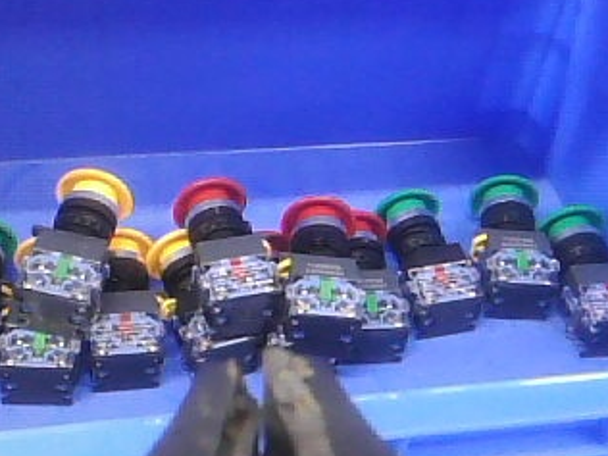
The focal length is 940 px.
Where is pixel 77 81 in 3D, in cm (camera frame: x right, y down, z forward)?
(-12.6, -8.2, 52.1)

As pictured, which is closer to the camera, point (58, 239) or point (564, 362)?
point (58, 239)

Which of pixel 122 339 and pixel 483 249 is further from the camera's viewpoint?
pixel 483 249

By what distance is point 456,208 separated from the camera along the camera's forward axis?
1.849ft

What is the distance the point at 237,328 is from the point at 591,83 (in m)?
0.251

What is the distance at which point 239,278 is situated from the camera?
17.01 inches

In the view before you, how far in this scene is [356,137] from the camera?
1.946 feet

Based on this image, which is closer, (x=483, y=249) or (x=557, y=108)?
(x=483, y=249)

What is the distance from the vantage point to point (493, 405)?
0.264m

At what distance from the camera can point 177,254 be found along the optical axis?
473 millimetres

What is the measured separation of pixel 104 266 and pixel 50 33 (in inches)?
5.57

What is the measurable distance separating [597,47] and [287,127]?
0.597ft

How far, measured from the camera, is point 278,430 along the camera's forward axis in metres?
0.104

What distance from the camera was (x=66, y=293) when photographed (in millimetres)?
414

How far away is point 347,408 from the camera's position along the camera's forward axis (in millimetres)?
98

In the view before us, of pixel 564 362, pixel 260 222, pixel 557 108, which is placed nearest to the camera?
pixel 564 362

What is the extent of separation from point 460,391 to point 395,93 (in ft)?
1.101

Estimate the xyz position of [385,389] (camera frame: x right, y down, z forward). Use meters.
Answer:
(0.040, 0.079, 0.464)

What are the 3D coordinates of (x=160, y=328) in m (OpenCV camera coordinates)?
(-0.068, 0.047, 0.445)

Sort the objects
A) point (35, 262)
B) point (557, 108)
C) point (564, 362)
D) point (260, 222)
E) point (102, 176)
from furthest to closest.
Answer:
point (557, 108)
point (260, 222)
point (564, 362)
point (102, 176)
point (35, 262)

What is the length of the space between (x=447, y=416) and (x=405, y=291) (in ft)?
0.765

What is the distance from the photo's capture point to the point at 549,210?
22.32 inches

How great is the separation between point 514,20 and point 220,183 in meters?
0.211
